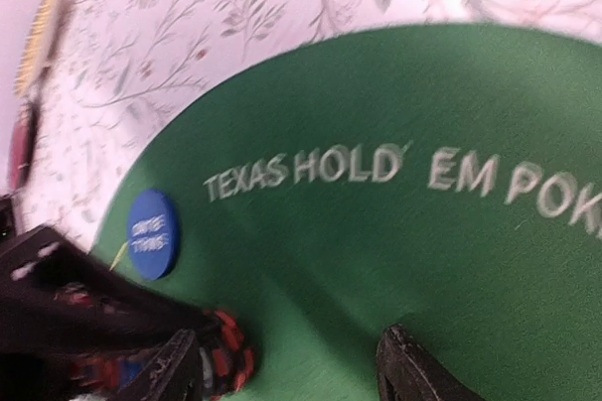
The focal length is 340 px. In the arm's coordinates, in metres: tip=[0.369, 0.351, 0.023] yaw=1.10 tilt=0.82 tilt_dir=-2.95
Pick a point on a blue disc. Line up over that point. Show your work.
Blue disc: at (152, 222)
Where the gripper would land: (319, 330)
Offset right in the picture ≈ -0.096 m
Offset up in the picture ≈ 0.040 m
Picture right, in the arm's axes = (cos(yaw), sin(yaw)) = (cos(1.10), sin(1.10)) = (0.454, 0.891)
Picture up, in the arm's axes = (-sin(yaw), cos(yaw)) = (-0.891, 0.454)
Move = offset right × picture right + offset up × picture up = -0.096 × (0.454, 0.891) + 0.040 × (-0.891, 0.454) = (-0.079, -0.067) m
Target = tip + move = (0.369, 0.351) + (-0.079, -0.067) = (0.290, 0.284) m
Length of the move = √((-0.079)² + (-0.067)²) = 0.104 m
Already lined up (within 0.02 m)? 0.104 ≥ 0.02, so no
